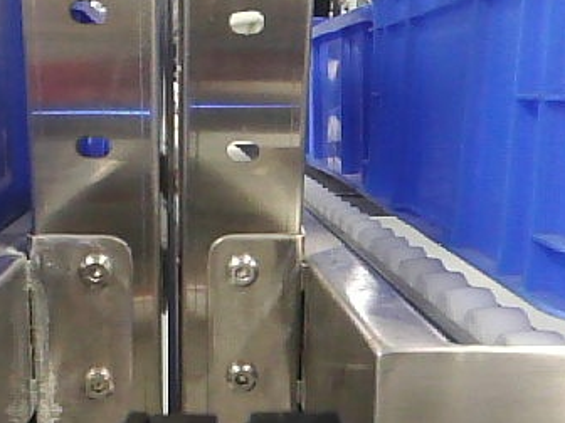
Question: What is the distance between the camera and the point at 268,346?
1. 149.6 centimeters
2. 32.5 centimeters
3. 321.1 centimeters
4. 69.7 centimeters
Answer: 2

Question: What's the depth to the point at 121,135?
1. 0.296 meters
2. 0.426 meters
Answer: 1

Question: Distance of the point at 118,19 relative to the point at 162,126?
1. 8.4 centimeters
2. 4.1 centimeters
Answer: 2

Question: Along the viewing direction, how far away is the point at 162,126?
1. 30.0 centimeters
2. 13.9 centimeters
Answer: 1

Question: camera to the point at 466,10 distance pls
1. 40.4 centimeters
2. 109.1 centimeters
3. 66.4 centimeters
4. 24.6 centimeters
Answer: 1

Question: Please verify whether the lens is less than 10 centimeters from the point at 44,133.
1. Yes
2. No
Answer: 2

